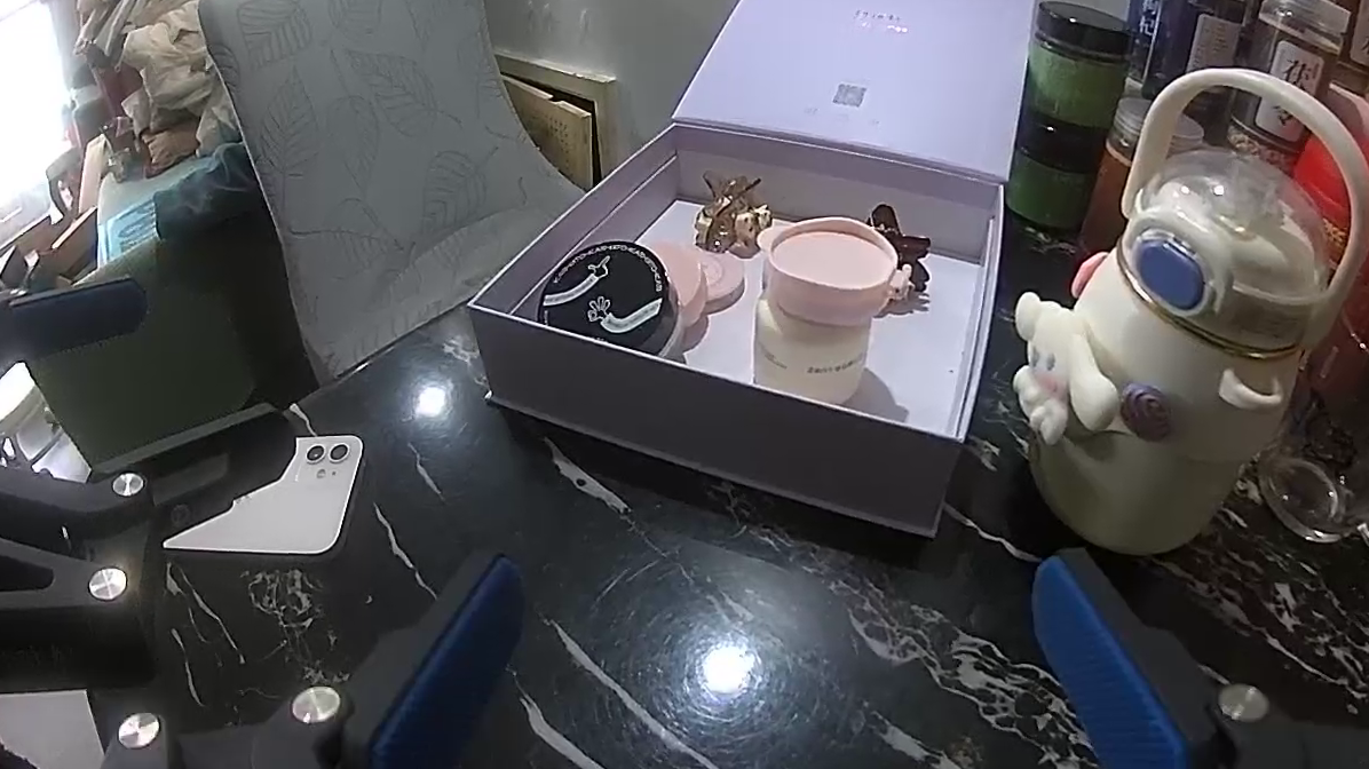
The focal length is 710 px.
1. The pink lid at (830, 268): how wide? A rough figure will do. Tell me briefly.
Somewhere near 6 cm.
2. Distance of the pink lid at (830, 268) from the lens? A rough figure will do. Tell me briefly.
30 cm, roughly.
3. Range to the black round compact at (608, 288)? A rough figure will do. Tell me briefly.
Roughly 32 cm from the viewpoint.
4. Next, the distance between the pink lid at (830, 268) and the white phone at (297, 516). A rough figure will do. Tell me briefly.
Around 27 cm.
